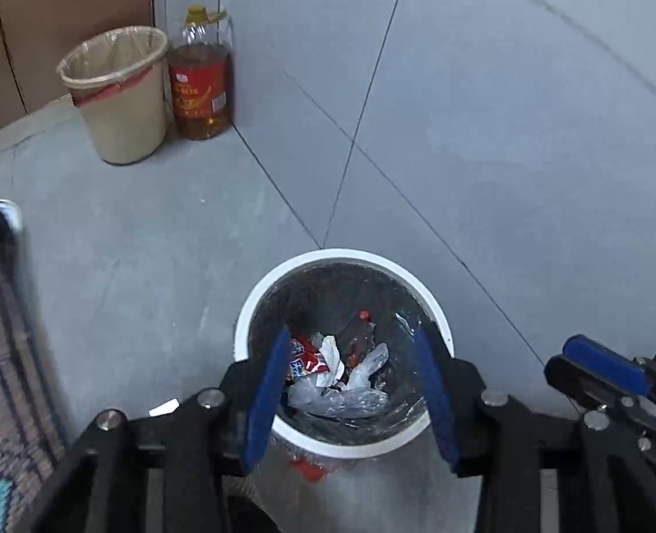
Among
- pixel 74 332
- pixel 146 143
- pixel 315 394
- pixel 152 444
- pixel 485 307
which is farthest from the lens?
pixel 146 143

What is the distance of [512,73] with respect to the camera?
0.816 feet

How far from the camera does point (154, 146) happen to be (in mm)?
803

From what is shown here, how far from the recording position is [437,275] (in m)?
0.47

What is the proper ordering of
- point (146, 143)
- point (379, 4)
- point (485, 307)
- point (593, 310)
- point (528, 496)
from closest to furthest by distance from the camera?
point (528, 496), point (593, 310), point (379, 4), point (485, 307), point (146, 143)

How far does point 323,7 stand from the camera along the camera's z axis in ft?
1.33

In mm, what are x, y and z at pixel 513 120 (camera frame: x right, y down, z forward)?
(169, -132, 273)

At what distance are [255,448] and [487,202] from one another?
0.35 m

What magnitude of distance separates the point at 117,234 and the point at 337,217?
19.27 inches

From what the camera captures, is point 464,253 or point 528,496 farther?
point 464,253

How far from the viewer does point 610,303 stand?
25.8 cm

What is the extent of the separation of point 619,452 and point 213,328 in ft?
2.14

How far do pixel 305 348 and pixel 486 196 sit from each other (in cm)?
32.0

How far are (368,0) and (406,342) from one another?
0.45 meters

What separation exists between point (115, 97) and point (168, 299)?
43.9 cm

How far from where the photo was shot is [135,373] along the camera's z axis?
1.843 ft

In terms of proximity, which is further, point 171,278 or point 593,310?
point 171,278

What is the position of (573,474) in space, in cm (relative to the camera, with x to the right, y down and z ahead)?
(5.5, 5.0, 5.7)

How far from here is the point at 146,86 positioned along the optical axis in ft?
2.07

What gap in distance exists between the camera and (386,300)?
18.74 inches

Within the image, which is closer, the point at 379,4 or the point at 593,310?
the point at 593,310

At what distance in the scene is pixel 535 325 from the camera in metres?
0.36

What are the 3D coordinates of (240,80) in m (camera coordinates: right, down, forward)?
(-0.219, -0.443, 0.756)
